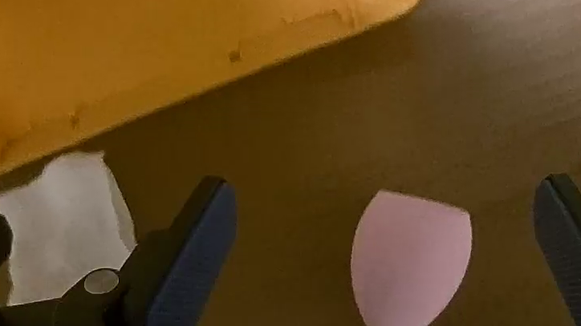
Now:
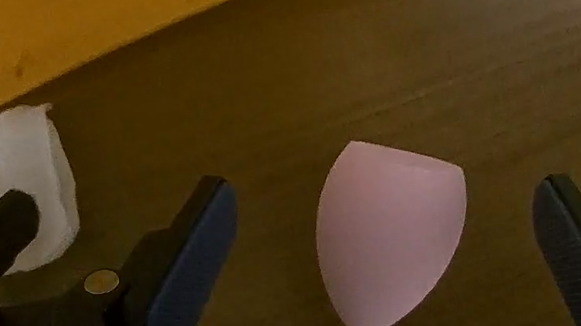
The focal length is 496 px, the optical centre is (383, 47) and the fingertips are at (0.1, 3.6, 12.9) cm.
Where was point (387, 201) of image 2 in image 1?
[408, 239]
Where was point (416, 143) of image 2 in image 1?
[432, 191]
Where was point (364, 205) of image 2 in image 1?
[389, 243]
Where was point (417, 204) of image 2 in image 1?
[433, 241]
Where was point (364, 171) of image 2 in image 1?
[389, 215]
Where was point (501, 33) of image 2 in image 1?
[510, 93]
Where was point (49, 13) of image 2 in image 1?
[105, 71]
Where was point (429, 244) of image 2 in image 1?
[443, 272]
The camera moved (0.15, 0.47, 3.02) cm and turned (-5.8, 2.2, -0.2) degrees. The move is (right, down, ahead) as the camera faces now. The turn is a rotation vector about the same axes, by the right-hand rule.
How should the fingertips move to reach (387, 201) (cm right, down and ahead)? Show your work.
Match in image 1: (408, 239)
Lens distortion: too large to triangulate
Estimated depth ≈ 11.2 cm
Right of the camera = (x − centre x) × depth / focal length = (387 − 383) × 11.2 / 496 = 0.1 cm
Down from the camera = (y − centre y) × depth / focal length = (201 − 47) × 11.2 / 496 = 3.5 cm
From the fingertips = (right, down, depth) − fingertips = (0.1, 3.5, 11.2) − (0.1, 3.6, 12.9) = (0.0, -0.1, -1.7) cm
Between the fingers? yes
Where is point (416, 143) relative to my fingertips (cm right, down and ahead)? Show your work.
Match in image 1: (432, 191)
Lens distortion: small
With the camera's turn undone = (432, 191) rotated by (5.8, -2.2, 0.2) degrees = (411, 138)
Shift in x = 411 − 416 = -5 px, too small to triangulate
Estimated depth ≈ 15.4 cm
Right of the camera = (x − centre x) × depth / focal length = (416 − 383) × 15.4 / 496 = 1.0 cm
Down from the camera = (y − centre y) × depth / focal length = (143 − 47) × 15.4 / 496 = 3.0 cm
From the fingertips = (right, down, depth) − fingertips = (1.0, 3.0, 15.4) − (0.1, 3.6, 12.9) = (0.9, -0.6, 2.5) cm
Between the fingers? no
